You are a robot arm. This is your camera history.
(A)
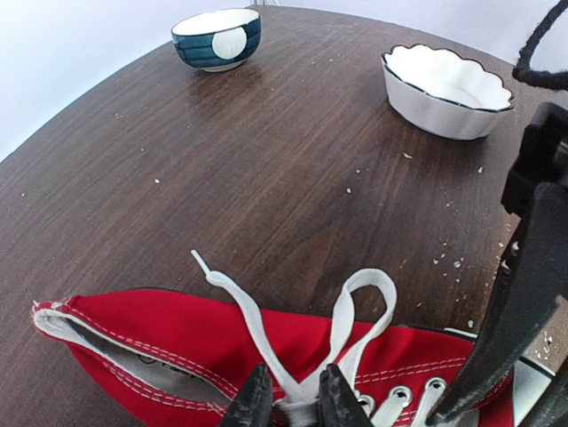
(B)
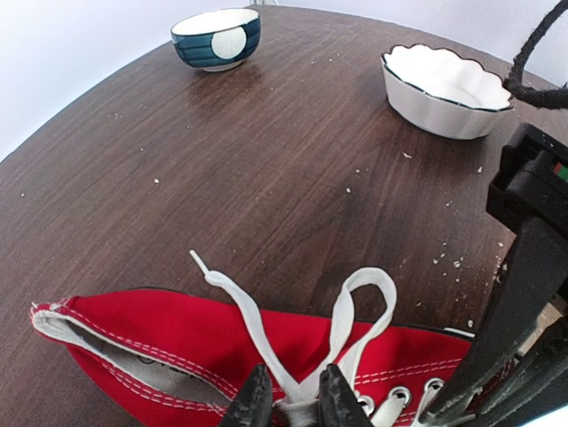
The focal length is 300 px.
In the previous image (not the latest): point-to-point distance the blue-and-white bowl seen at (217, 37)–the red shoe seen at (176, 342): 30.2 cm
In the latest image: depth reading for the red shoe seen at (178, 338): 11.3 cm
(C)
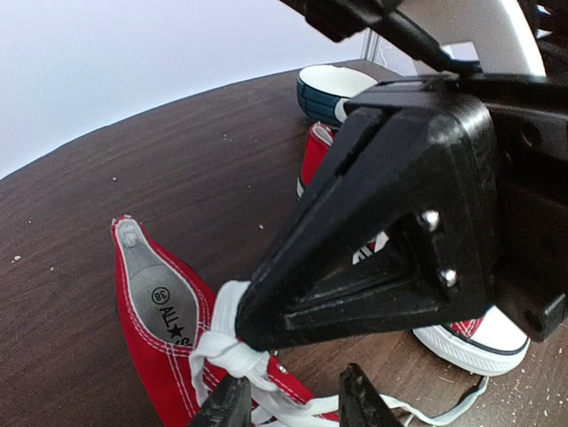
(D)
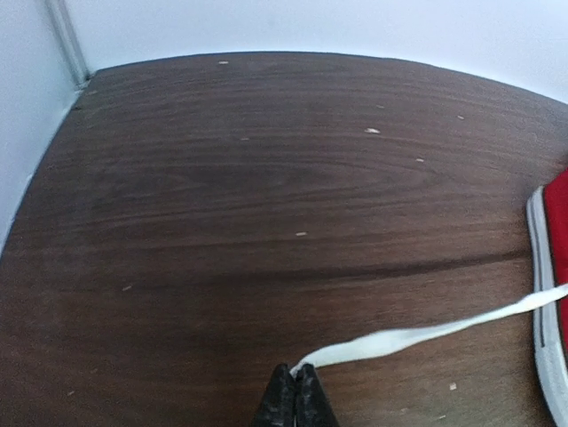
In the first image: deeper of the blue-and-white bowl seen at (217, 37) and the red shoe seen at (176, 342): the blue-and-white bowl
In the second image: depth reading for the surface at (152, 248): 18.7 cm
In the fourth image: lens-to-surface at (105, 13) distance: 29.6 cm
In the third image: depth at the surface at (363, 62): 63.3 cm
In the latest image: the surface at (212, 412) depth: 14.6 cm
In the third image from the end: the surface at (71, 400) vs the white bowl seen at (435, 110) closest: the surface at (71, 400)
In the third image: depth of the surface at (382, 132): 7.0 cm
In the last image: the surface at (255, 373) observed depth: 16.1 cm
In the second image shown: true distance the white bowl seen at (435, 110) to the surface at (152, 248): 24.3 cm
